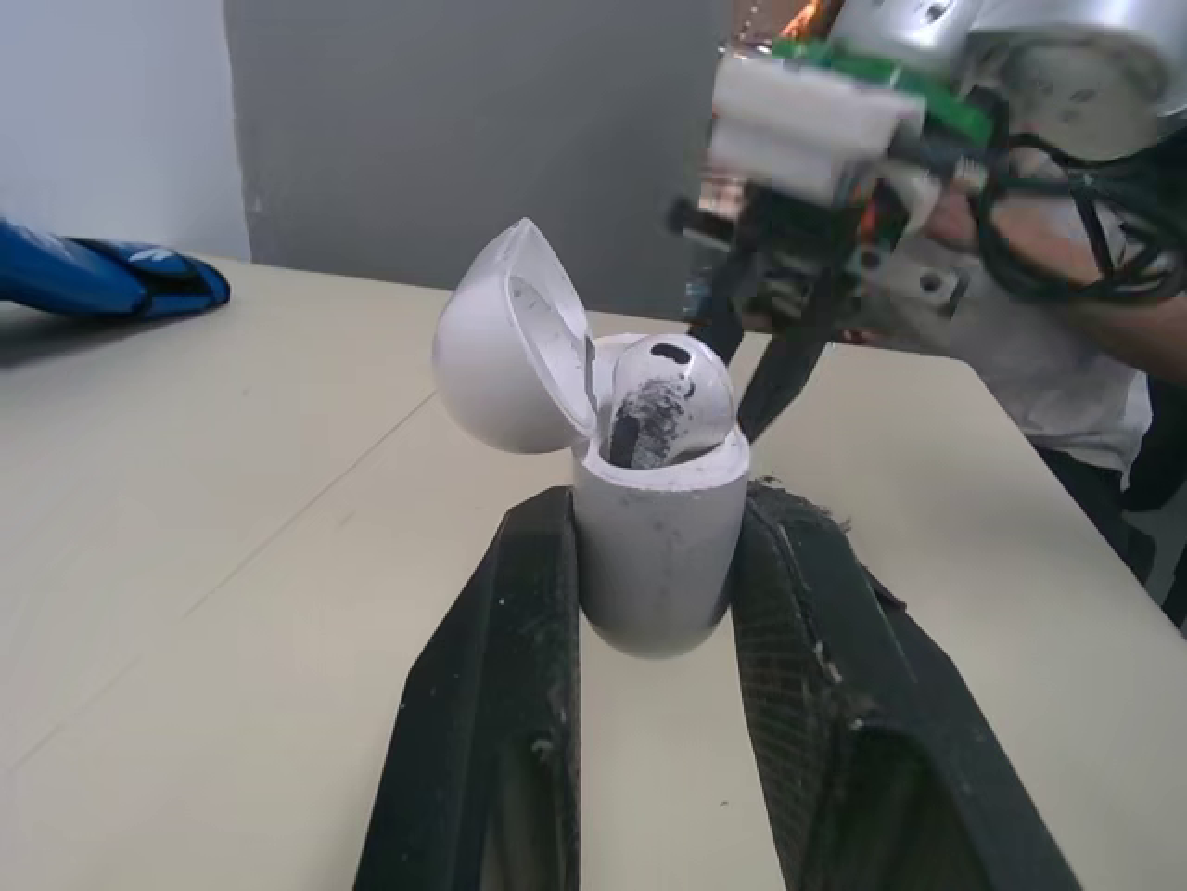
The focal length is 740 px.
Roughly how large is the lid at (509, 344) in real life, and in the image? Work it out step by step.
Actual span ~ 2.3 cm
Edge pixels: (491, 244), (530, 452)
Span in pixels = sqrt((530 - 491)**2 + (452 - 244)**2) = 212 px
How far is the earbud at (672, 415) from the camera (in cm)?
8.5
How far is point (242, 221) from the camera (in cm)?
82.2
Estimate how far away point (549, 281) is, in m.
0.08
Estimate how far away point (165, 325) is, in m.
0.55
